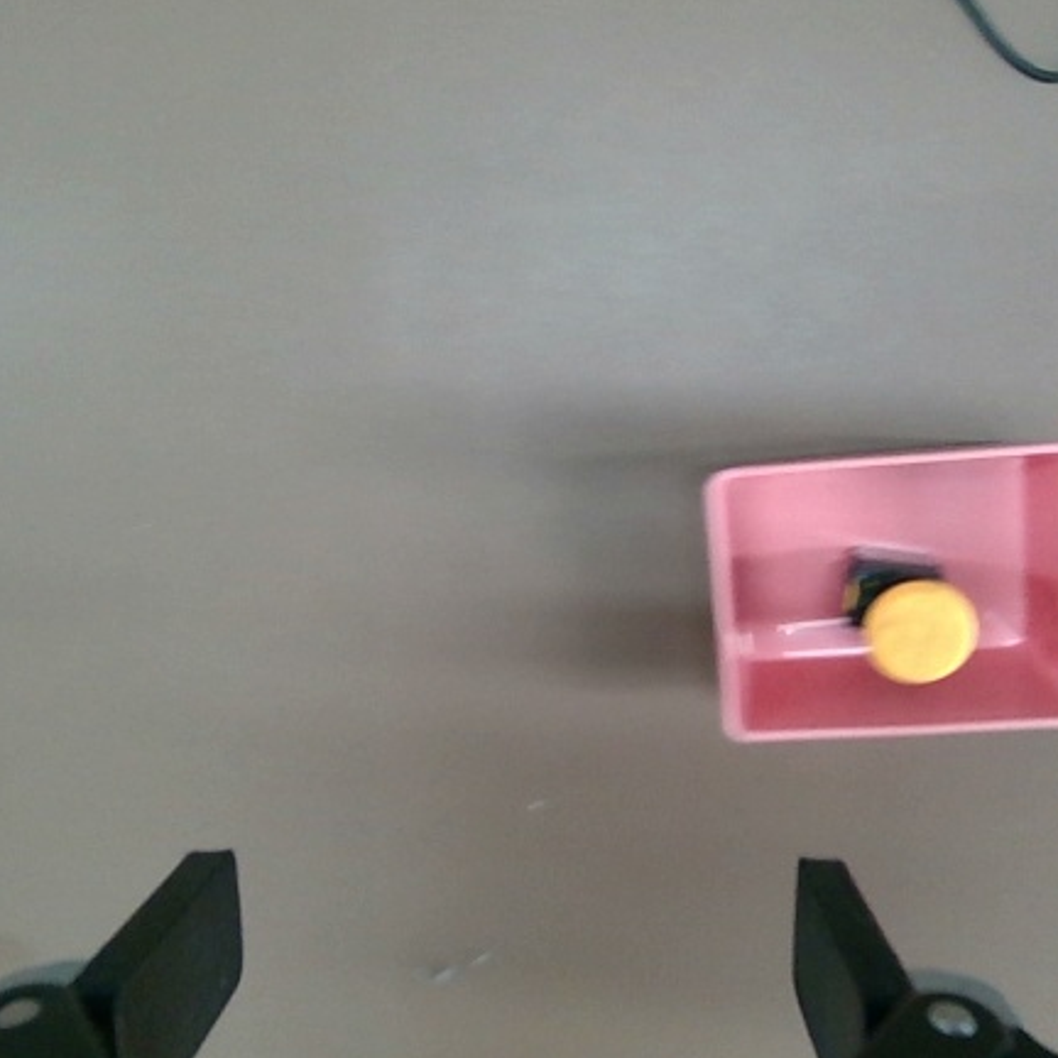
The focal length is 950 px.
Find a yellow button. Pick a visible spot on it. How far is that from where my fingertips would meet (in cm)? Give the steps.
Where the fingertips would meet: at (526, 882), depth ~ 16.4 cm
Yellow button: at (922, 625), depth ~ 34.6 cm
Ahead = object depth - fingertip depth = 34.6 - 16.4 = 18.2 cm
Right of the fingertips ~ 13.2 cm
Down from the fingertips ~ -2.8 cm
Straight-line distance = sqrt(ahead**2 + right**2 + down**2) = sqrt(18.2**2 + 13.2**2 + (-2.8)**2) = 22.7 cm
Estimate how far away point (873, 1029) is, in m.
0.11
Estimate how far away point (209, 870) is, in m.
0.14
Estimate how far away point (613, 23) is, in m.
0.40
